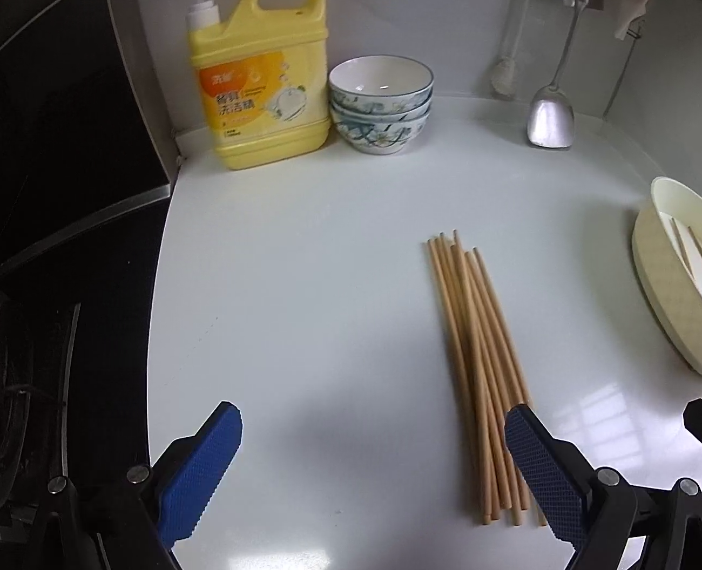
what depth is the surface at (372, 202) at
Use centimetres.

33 centimeters

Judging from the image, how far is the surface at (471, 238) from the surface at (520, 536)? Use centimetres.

26 centimeters

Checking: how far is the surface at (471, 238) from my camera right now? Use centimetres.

30 centimeters

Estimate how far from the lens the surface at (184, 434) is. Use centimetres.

20 centimeters

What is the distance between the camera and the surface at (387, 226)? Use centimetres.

31 centimeters

